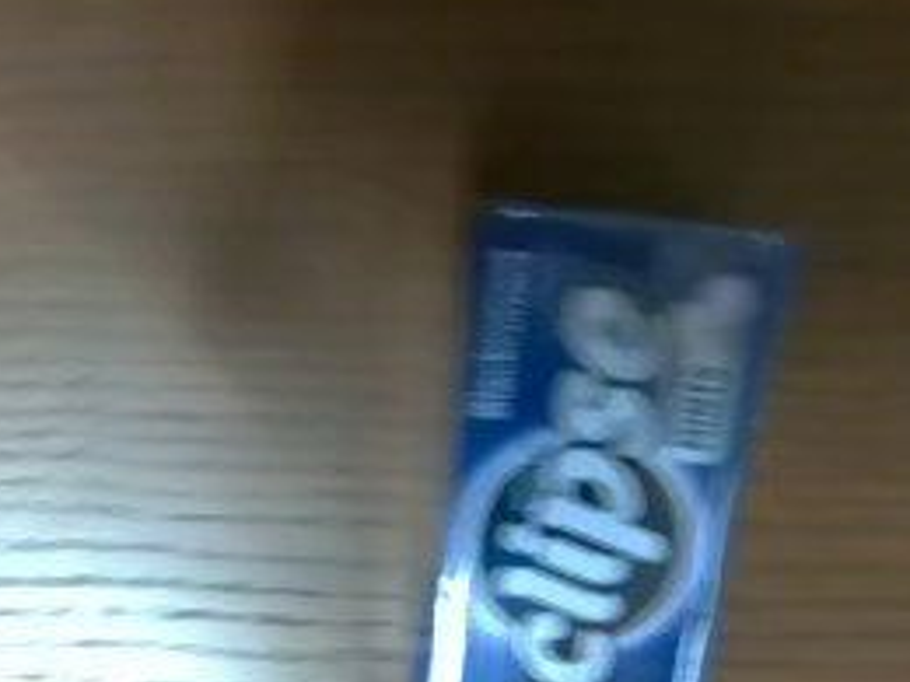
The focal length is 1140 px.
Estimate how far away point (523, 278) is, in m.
0.133
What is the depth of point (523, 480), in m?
0.138
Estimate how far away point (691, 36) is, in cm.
14.8
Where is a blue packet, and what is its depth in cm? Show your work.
Position in the image: (628, 306)
Endpoints: (455, 489), (729, 526)
Apparent size = √((729 − 455)² + (526 − 489)²) = 276 px
Actual size ≈ 3.4 cm
Depth = focal length × actual size ÷ apparent size = 1140 × 3.4 ÷ 276 = 14.0 cm
